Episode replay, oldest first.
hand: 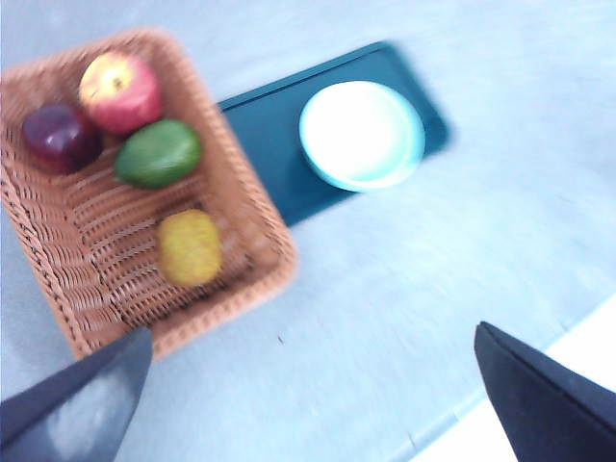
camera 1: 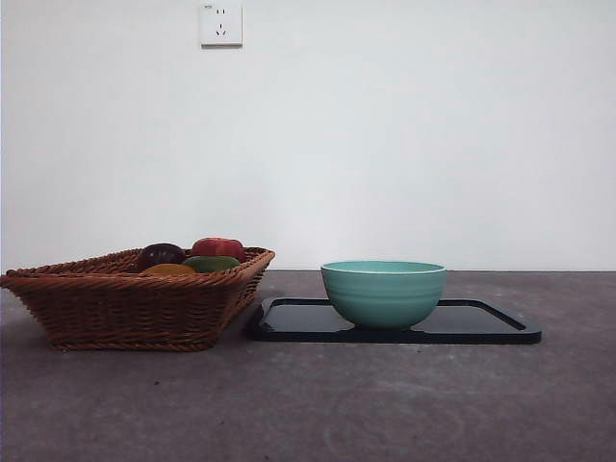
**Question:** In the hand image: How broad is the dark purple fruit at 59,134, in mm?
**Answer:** 53 millimetres

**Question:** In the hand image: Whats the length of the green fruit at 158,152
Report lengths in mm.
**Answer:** 83 millimetres

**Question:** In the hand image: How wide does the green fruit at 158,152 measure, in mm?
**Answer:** 56 millimetres

